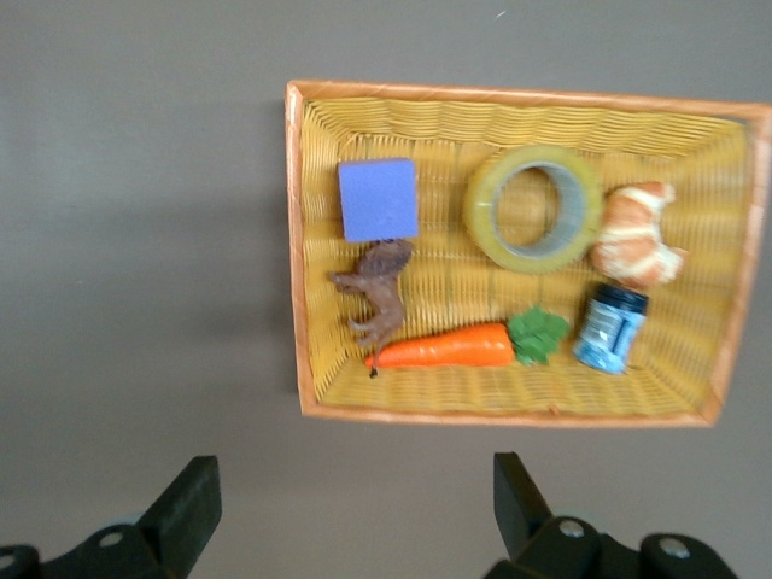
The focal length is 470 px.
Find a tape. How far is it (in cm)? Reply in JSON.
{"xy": [479, 215], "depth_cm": 39.2}
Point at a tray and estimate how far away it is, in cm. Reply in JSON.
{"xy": [481, 417], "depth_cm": 41.3}
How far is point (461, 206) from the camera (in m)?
0.433
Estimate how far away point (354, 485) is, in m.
0.480
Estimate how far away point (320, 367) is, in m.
0.413
